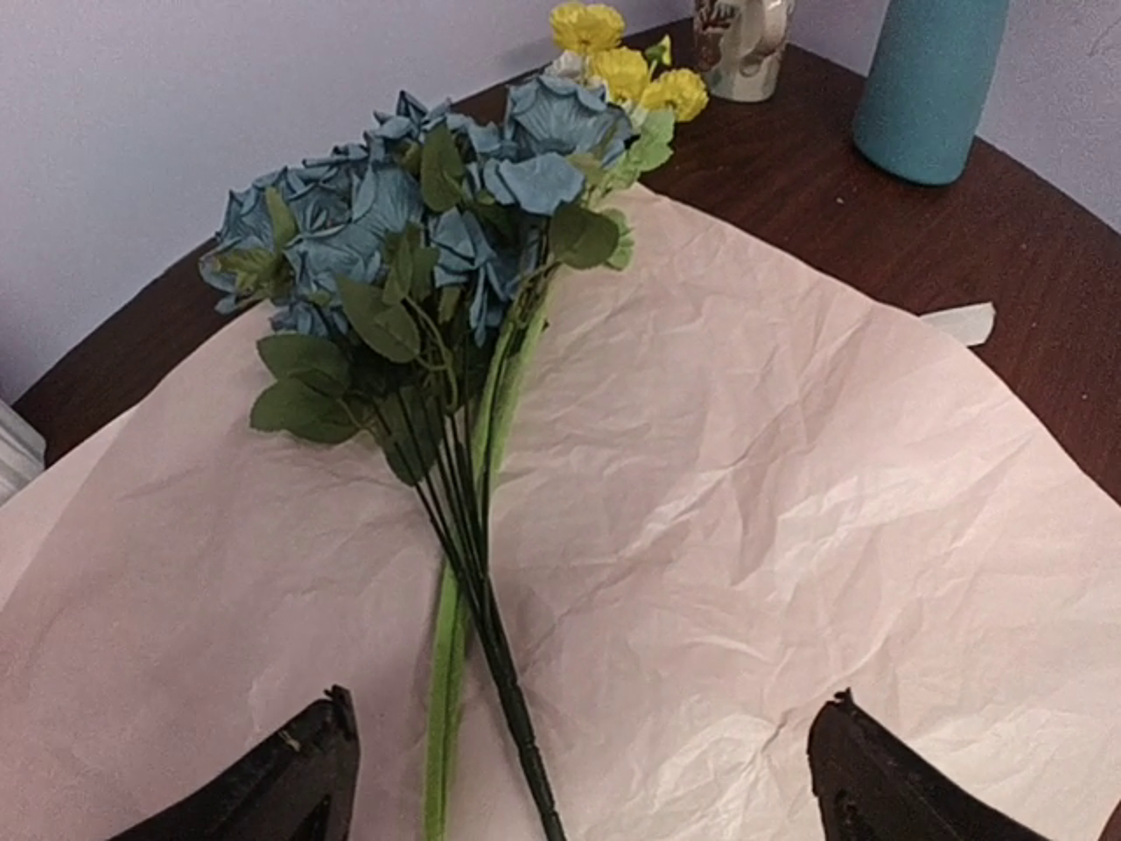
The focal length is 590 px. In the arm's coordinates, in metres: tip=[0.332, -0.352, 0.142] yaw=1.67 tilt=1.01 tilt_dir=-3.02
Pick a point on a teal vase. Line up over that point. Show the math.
Teal vase: at (920, 109)
Going straight down, the gripper lands at: (597, 760)
Offset right in the picture ≈ 0.238 m
Offset up in the picture ≈ 0.366 m
Picture right, in the arm's axes = (cos(yaw), sin(yaw)) = (cos(1.67), sin(1.67)) = (-0.099, 0.995)
Picture up, in the arm's axes = (-sin(yaw), cos(yaw)) = (-0.995, -0.099)
Move = offset right × picture right + offset up × picture up = 0.238 × (-0.099, 0.995) + 0.366 × (-0.995, -0.099) = (-0.388, 0.201) m
New position = tip + move = (0.332, -0.352) + (-0.388, 0.201) = (-0.056, -0.151) m
Distance to move = √((-0.388)² + 0.201²) = 0.437 m
Lined up to begin with (within 0.02 m)? 0.437 ≥ 0.02, so no
